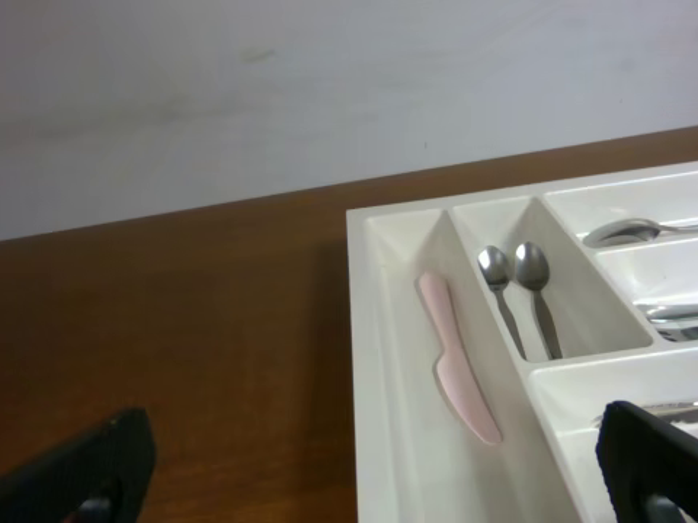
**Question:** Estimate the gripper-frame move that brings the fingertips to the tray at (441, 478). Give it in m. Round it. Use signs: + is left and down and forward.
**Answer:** [-0.04, 0.15, 0.11]

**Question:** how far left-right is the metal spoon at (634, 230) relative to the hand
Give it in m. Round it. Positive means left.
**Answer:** -0.23

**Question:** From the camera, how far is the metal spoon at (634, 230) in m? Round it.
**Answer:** 0.43

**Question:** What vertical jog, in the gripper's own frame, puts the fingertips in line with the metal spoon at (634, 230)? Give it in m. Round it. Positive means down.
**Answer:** 0.09

